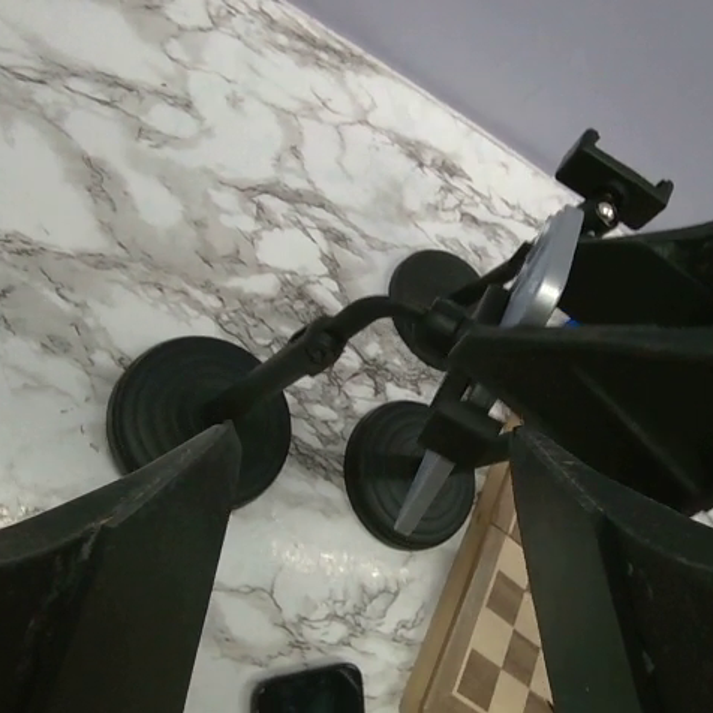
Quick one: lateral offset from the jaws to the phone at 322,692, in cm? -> left 4 cm
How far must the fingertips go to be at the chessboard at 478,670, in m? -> 0.32 m
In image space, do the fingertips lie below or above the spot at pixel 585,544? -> above
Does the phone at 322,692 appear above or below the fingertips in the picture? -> below
